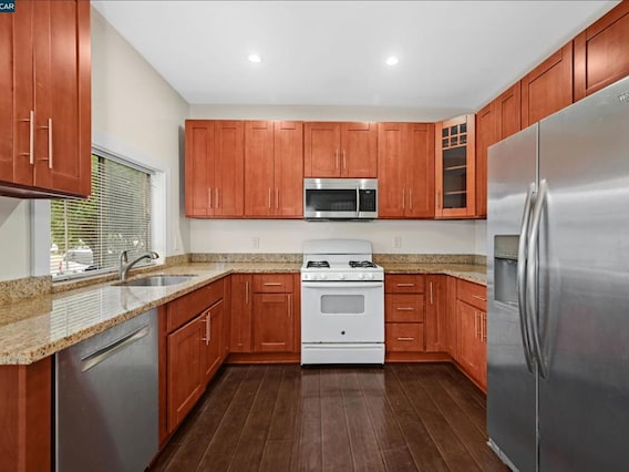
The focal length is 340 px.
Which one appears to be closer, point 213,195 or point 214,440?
point 214,440

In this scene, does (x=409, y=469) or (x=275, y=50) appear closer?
(x=409, y=469)

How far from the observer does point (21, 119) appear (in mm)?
1251

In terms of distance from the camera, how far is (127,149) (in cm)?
256

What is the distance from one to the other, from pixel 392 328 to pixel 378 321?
0.18 metres

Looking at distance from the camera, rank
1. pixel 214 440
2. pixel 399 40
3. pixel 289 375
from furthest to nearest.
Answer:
1. pixel 289 375
2. pixel 399 40
3. pixel 214 440

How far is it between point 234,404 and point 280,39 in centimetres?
267

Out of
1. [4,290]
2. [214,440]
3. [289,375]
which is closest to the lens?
[4,290]

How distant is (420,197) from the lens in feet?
11.6

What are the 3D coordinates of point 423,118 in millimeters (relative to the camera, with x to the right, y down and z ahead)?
(1234, -1331, 3819)

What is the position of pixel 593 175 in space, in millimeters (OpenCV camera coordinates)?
(984, -213, 1185)

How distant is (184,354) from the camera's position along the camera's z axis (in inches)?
83.9

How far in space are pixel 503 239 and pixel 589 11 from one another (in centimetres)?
165

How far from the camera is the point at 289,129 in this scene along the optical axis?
3.51 m

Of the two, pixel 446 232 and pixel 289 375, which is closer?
pixel 289 375

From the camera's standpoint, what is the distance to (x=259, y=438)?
2080 mm

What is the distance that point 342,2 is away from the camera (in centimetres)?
206

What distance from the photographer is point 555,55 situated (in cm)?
212

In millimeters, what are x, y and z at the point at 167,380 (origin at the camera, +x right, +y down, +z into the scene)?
(-820, 810, 1919)

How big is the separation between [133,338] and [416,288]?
248cm

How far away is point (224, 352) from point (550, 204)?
2704 mm

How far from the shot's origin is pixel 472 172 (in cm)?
316

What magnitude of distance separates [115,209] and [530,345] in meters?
2.87
